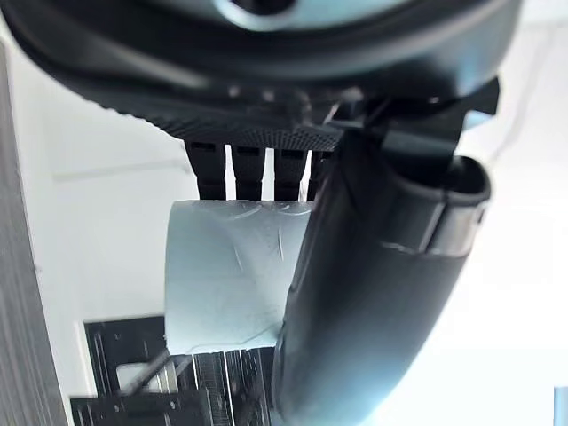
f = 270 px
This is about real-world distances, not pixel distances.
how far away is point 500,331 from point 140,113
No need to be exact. approx. 1192mm
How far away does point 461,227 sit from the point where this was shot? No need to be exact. approx. 51mm
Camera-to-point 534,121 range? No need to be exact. approx. 867mm
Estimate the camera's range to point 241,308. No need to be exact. approx. 88mm
